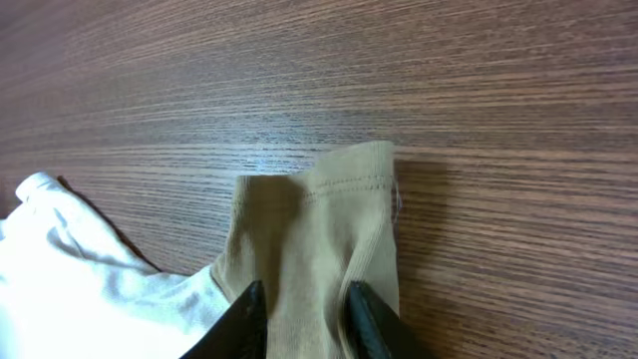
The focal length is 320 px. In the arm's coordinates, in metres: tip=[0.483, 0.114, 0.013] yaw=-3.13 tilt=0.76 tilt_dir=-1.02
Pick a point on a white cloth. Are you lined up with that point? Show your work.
White cloth: at (74, 309)
Where the gripper would land if it went straight down: (335, 291)
Gap right in the image ≈ -0.155 m
Gap up in the image ≈ -0.020 m
Image right, in the arm's axes = (cos(yaw), sin(yaw)) = (cos(-3.13), sin(-3.13)) = (-1.000, -0.012)
Image up, in the arm's axes = (-sin(yaw), cos(yaw)) = (0.012, -1.000)
Move = gap right × image right + gap up × image up = -0.155 × (-1.000, -0.012) + (-0.020) × (0.012, -1.000) = (0.155, 0.022) m
New position = tip + move = (0.483, 0.114) + (0.155, 0.022) = (0.638, 0.136) m
Distance to move = √(0.155² + 0.022²) = 0.157 m
Lined up (within 0.02 m)? 0.157 ≥ 0.02, so no
